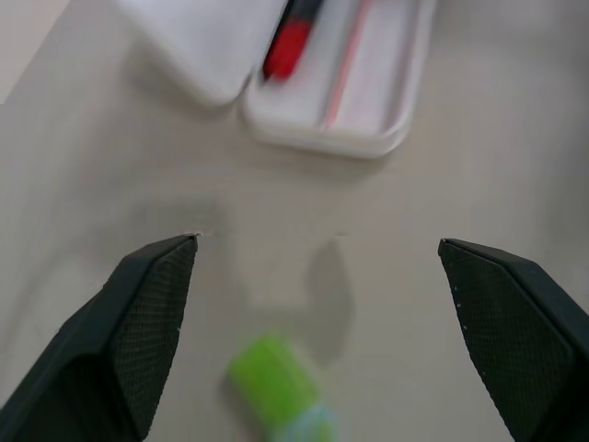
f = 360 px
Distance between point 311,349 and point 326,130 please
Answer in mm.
112 mm
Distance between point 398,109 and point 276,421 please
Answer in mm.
162 mm
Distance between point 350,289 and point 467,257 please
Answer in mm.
83 mm
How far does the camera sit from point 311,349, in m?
0.158 m
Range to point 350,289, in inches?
6.5 in
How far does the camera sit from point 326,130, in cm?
19.6 cm
